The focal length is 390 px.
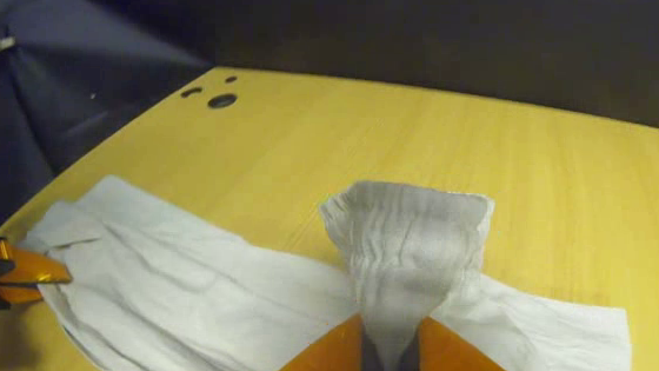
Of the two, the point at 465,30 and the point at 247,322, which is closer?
the point at 247,322

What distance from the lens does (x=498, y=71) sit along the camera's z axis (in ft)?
1.547

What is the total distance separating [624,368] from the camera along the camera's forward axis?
17.4 centimetres

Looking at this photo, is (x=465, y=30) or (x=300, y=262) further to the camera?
(x=465, y=30)

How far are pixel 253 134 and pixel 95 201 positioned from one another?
0.794 feet

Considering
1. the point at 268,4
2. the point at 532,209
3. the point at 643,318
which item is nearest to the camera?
the point at 643,318

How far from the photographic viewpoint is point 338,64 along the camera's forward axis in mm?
562

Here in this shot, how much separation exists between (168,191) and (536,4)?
0.532 m

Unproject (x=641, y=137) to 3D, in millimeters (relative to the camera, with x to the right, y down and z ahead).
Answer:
(467, -73, 421)

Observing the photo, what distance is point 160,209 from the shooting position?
389 mm

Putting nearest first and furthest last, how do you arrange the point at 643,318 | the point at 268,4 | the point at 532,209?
1. the point at 643,318
2. the point at 532,209
3. the point at 268,4

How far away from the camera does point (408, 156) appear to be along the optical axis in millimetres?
451

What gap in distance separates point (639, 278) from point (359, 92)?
1.612 ft

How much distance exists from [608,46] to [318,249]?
1.542ft

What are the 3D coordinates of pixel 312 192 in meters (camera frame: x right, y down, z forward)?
(-0.019, 0.009, 0.417)

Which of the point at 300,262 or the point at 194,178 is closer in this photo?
the point at 300,262

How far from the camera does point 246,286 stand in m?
0.294

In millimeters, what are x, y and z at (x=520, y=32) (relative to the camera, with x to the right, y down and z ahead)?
(246, -226, 409)

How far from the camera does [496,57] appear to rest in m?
0.455

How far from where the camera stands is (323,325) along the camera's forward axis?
0.257 m

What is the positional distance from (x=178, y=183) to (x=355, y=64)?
326 millimetres

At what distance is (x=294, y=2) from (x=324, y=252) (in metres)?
0.400

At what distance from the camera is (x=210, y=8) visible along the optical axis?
1.762ft
